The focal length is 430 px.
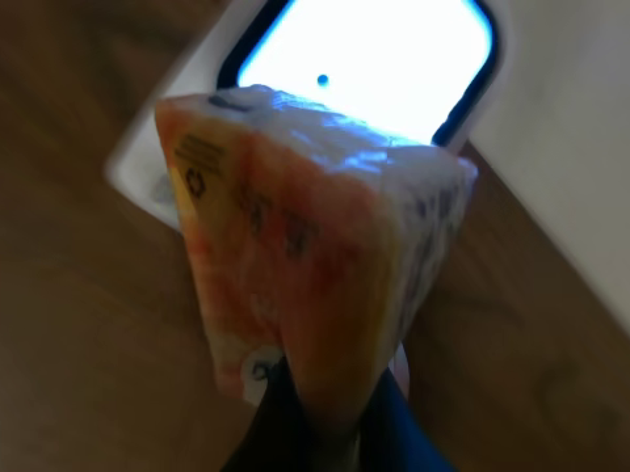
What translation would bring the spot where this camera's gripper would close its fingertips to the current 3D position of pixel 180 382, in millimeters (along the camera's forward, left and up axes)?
(85, 58, -27)

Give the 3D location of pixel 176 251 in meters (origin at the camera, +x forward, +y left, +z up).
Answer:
(0.182, 0.059, -0.006)

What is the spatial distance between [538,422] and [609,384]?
89 mm

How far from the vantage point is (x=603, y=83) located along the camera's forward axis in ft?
0.938

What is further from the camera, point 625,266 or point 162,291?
point 625,266

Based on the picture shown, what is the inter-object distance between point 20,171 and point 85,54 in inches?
2.07

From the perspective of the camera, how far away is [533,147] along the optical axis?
27.0cm

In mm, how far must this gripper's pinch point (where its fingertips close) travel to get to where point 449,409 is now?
186

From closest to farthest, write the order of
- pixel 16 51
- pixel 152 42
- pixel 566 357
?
pixel 16 51 < pixel 152 42 < pixel 566 357

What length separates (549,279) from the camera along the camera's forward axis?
299 mm

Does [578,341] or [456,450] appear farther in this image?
[578,341]

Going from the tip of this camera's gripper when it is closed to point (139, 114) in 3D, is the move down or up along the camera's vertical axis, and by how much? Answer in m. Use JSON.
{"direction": "up", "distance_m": 0.085}

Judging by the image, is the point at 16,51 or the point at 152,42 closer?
the point at 16,51

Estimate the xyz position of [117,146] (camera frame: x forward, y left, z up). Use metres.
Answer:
(0.173, 0.080, 0.036)

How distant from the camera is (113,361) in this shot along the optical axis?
0.168m

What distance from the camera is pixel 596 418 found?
1.047 ft

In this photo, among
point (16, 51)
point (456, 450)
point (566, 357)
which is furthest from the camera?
point (566, 357)

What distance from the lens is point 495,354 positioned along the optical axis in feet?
0.885

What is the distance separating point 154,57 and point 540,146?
0.765 ft

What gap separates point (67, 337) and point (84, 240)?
37mm

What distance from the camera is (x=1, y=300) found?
0.153 m

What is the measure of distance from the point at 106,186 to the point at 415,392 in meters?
0.189

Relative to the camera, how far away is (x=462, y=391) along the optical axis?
0.255 metres

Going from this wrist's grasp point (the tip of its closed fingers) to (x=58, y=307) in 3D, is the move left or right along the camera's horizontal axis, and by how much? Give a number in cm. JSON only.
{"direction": "left", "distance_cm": 9.7}

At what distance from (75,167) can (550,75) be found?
0.913 ft

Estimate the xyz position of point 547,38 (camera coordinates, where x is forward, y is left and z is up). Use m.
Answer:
(0.270, -0.150, 0.128)

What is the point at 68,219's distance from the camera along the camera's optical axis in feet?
0.537
